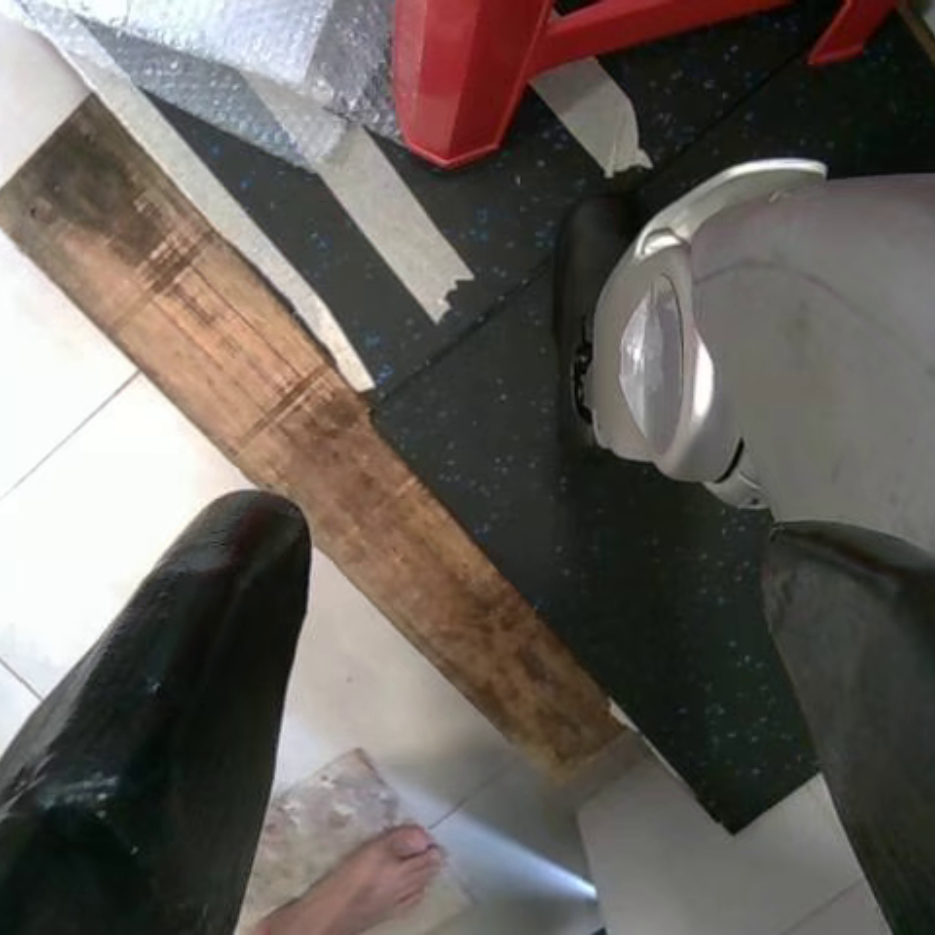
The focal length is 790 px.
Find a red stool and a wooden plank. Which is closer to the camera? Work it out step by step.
Red stool: at (468, 57), depth ≈ 39.6 cm
Wooden plank: at (92, 209), depth ≈ 61.2 cm
Depths: 39.6 < 61.2
Closer: red stool
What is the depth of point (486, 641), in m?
0.697
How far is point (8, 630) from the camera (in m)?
0.747
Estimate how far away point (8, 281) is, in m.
0.681
